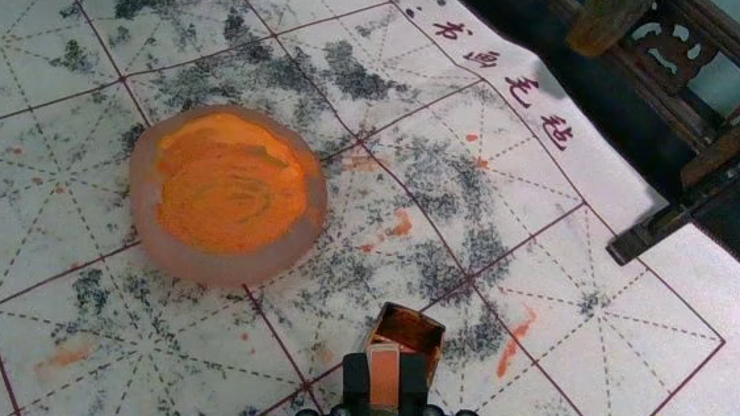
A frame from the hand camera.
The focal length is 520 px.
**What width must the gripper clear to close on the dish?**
9.3 cm

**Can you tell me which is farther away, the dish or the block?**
I think the dish.

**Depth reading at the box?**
I'd estimate 21.1 cm.

